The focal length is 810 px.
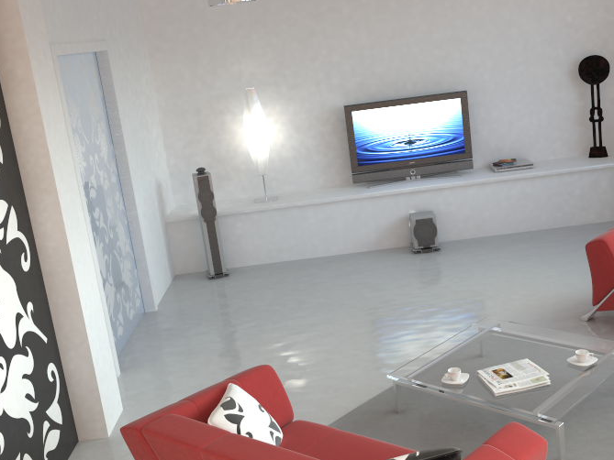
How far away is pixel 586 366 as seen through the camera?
4.77m

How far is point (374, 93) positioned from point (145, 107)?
2.52m

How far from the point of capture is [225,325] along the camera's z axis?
720 centimetres

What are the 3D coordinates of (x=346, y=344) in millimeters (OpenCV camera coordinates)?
(312, 900, 6414)

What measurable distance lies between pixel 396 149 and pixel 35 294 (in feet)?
16.3

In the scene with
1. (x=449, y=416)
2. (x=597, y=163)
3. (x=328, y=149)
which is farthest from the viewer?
(x=328, y=149)

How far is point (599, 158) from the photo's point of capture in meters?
8.90

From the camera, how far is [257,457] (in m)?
3.41

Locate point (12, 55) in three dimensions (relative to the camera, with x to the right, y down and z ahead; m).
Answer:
(-1.72, -1.02, 4.82)

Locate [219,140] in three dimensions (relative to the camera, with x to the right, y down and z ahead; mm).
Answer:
(-985, -1014, 9252)

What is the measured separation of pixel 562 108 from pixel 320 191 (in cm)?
288

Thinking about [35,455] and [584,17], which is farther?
[584,17]

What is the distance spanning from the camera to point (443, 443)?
4.73 meters

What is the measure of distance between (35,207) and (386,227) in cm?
457

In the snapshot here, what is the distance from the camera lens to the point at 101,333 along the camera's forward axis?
5530mm

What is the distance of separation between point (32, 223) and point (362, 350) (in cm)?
261

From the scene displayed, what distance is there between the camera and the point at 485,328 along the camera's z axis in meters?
5.57

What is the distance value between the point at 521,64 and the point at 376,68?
5.31 feet

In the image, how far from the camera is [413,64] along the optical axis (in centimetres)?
901

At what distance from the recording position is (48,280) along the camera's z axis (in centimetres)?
516

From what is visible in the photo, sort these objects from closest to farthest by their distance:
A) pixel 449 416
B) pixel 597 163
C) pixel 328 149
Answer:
pixel 449 416 → pixel 597 163 → pixel 328 149

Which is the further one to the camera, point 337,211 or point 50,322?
point 337,211

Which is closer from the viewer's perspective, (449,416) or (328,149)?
(449,416)
